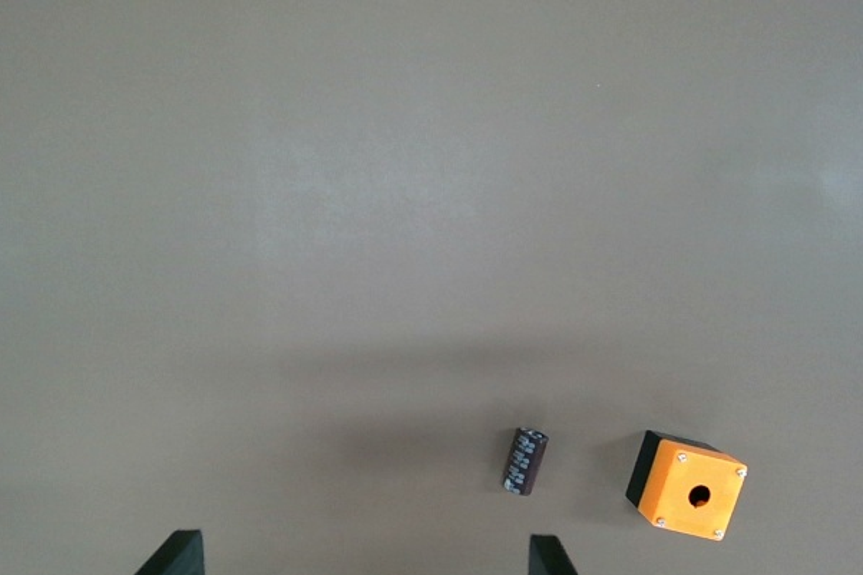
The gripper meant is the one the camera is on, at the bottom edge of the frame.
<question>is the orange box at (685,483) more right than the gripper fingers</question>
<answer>yes</answer>
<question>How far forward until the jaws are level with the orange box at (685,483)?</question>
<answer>The orange box at (685,483): 13.2 in.</answer>
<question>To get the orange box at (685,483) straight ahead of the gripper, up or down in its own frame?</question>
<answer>Go down.</answer>
